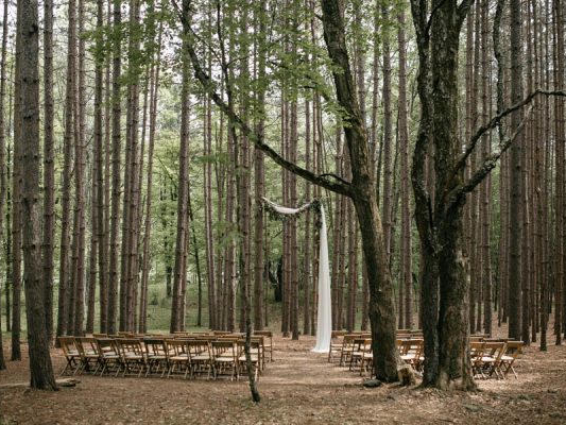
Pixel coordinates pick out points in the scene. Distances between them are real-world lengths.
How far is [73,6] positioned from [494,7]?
12526 millimetres

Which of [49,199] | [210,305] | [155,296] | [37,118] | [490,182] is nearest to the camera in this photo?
[37,118]

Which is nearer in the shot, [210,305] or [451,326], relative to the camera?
[451,326]

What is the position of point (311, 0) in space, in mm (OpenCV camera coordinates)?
(752, -5561, 14794)

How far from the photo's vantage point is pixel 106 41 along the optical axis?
916 centimetres

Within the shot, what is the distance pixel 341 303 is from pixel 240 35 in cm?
1135

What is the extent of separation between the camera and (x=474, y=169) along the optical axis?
1576 centimetres

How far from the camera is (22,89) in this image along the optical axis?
8065 millimetres

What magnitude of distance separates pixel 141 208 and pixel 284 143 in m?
9.23

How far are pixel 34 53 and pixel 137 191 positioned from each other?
6123 millimetres

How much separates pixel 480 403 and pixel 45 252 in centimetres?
909

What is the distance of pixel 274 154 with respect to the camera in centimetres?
887

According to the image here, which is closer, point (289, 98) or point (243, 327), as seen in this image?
point (289, 98)

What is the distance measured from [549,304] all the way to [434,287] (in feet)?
41.7

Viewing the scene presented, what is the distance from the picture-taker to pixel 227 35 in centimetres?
918

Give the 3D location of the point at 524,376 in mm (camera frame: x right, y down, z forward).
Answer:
(4009, 2729, 9425)

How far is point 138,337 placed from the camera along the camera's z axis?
10.2m

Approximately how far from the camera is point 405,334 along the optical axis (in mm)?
11991

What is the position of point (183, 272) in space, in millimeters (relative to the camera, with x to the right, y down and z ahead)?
(-2730, 1641, 15361)

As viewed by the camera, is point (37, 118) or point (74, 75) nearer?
point (37, 118)

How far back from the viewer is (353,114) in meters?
9.27

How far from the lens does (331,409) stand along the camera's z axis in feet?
22.5

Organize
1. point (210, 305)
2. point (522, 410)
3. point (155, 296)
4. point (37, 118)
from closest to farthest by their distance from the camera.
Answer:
point (522, 410) → point (37, 118) → point (210, 305) → point (155, 296)
